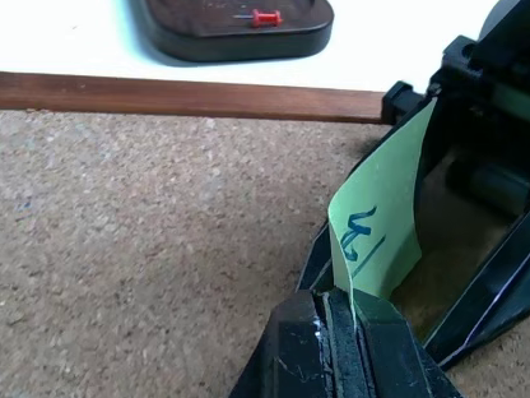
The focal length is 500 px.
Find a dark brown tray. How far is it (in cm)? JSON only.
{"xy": [190, 22], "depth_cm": 21.9}
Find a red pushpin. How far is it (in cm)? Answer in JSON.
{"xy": [257, 18], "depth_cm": 22.3}
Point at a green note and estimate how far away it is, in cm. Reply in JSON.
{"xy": [373, 241], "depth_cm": 11.7}
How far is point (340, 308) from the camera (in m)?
0.08
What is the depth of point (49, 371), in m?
0.12
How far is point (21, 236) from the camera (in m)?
0.14
